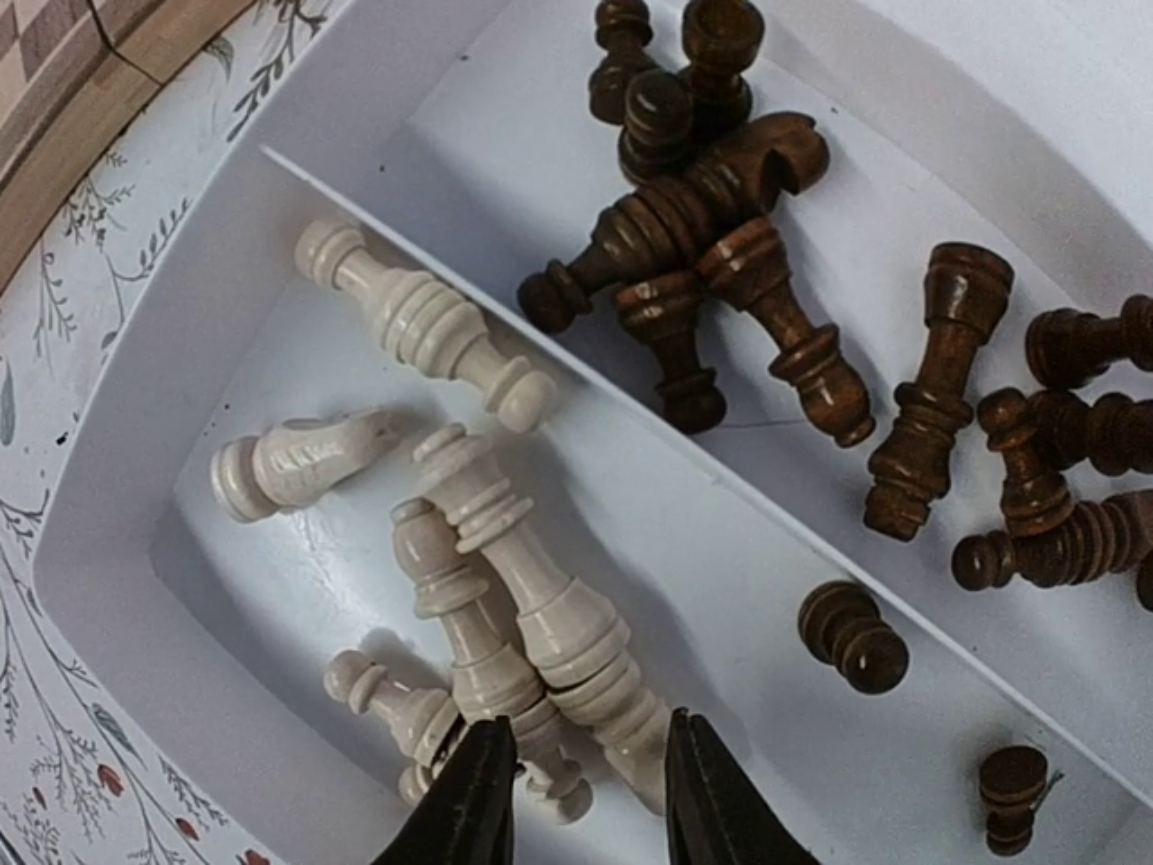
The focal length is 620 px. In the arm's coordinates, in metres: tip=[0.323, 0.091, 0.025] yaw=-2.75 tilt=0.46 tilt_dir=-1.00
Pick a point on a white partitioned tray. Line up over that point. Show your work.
White partitioned tray: pixel (429, 121)
Where the gripper would land: (589, 727)
Offset right in the image ~ -0.032 m
Offset up in the image ~ 0.118 m
Image right, in the arm's axes = (cos(yaw), sin(yaw)) = (cos(-2.75), sin(-2.75)) = (-0.924, -0.382)
Image up, in the arm's axes = (-sin(yaw), cos(yaw)) = (0.382, -0.924)
Move = offset right * image right + offset up * image up = -0.032 * (-0.924, -0.382) + 0.118 * (0.382, -0.924) = (0.075, -0.097) m
New position = tip + move = (0.323, 0.091) + (0.075, -0.097) = (0.398, -0.006) m
Distance to move = sqrt(0.075**2 + (-0.097)**2) = 0.123 m
Already lined up (within 0.02 m)? 0.123 >= 0.02, so no
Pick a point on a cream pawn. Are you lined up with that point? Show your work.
Cream pawn: pixel (422, 319)
Where the gripper would land: (589, 727)
Offset right in the image ~ -0.027 m
Offset up in the image ~ 0.072 m
Image right, in the arm's axes = (cos(yaw), sin(yaw)) = (cos(-2.75), sin(-2.75)) = (-0.924, -0.382)
Image up, in the arm's axes = (-sin(yaw), cos(yaw)) = (0.382, -0.924)
Move = offset right * image right + offset up * image up = -0.027 * (-0.924, -0.382) + 0.072 * (0.382, -0.924) = (0.052, -0.056) m
New position = tip + move = (0.323, 0.091) + (0.052, -0.056) = (0.375, 0.035) m
Distance to move = sqrt(0.052**2 + (-0.056)**2) = 0.076 m
Lined up (within 0.02 m)? 0.076 >= 0.02, so no
